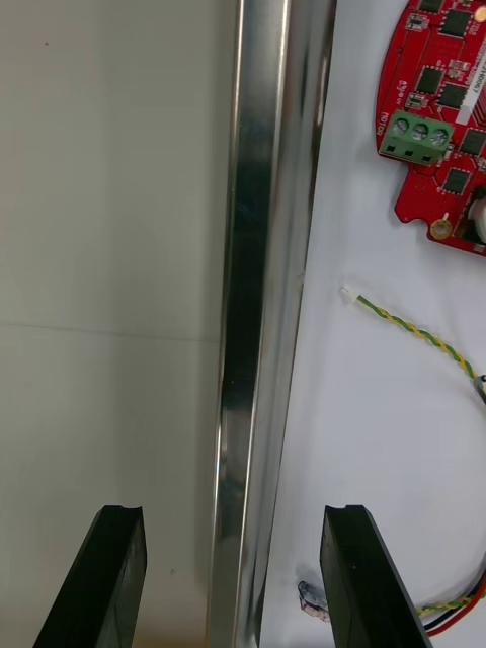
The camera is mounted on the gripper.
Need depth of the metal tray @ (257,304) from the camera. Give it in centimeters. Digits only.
10.6
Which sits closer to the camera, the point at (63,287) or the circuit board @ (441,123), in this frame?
circuit board @ (441,123)
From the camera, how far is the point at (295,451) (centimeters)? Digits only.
15.5
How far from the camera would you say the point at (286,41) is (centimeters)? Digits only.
8.6
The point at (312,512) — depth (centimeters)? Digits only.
16.4
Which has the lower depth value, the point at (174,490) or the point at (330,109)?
point at (330,109)
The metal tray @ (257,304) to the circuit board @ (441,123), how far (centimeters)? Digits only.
6.7
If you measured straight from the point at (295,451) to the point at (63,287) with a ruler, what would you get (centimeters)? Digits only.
10.7
